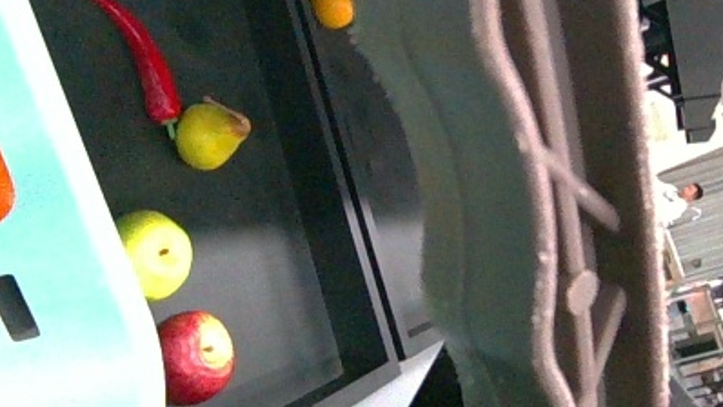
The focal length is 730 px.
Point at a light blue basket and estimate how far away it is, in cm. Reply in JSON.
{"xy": [24, 378], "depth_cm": 23.0}
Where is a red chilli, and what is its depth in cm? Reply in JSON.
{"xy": [162, 100], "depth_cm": 72.8}
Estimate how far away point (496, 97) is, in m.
0.061
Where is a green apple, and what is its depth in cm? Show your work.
Position in the image: (158, 246)
Opposite edges: (144, 211), (176, 290)
Span in pixels = sqrt((176 - 144)**2 + (290 - 211)**2) = 85 px
True span ~ 7.3 cm
Depth = focal length * true span / span in pixels = 730 * 7.3 / 85 = 62.7 cm
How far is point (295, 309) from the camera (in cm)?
88.0
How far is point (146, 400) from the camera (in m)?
0.228
